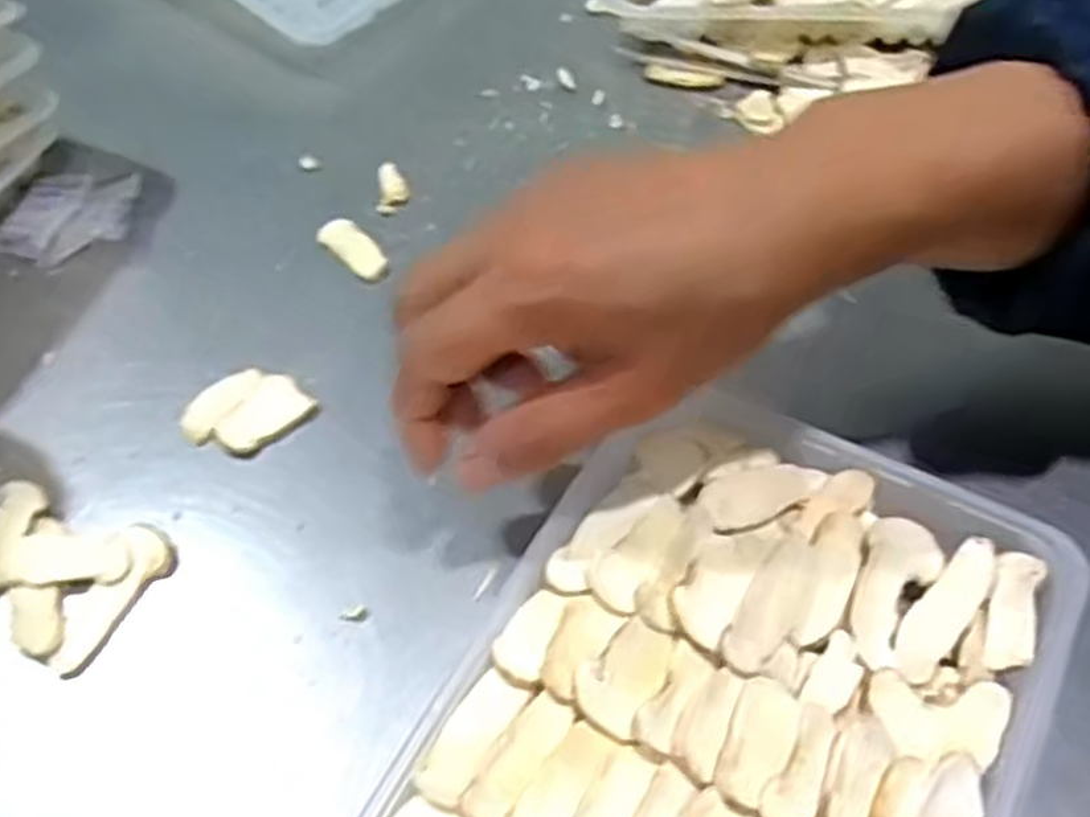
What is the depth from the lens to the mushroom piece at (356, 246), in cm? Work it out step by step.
Opposite edges: (325, 223), (384, 276)
Actual span parallel to the image plane: about 3.7 cm
Apparent span = sqrt((384 - 325)^2 + (276 - 223)^2) = 79 px
Focal length: about 960 px
Depth = focal length * actual span / apparent span = 960 * 3.7 / 79 = 45.0 cm
